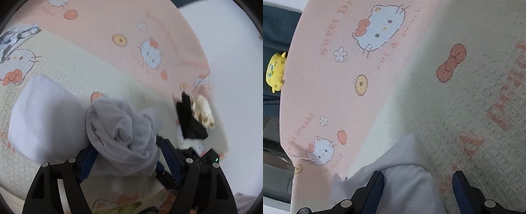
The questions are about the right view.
Could you tell me how far apart pixel (366, 78) and pixel (427, 64) really are? Report lengths in centimetres.

About 24.9 cm.

How far apart, point to point, are pixel (414, 125) and pixel (324, 61)? Report lengths in centimetres.

About 43.4 cm.

Depth check: which is nearer the camera, pixel (487, 101) or pixel (324, 61)?

Pixel (487, 101).

Which of these is closer to the viewer: pixel (411, 112) or pixel (366, 78)?

Pixel (411, 112).

Given 70 cm, is pixel (434, 6) nearer the camera than that? Yes or no?

Yes.

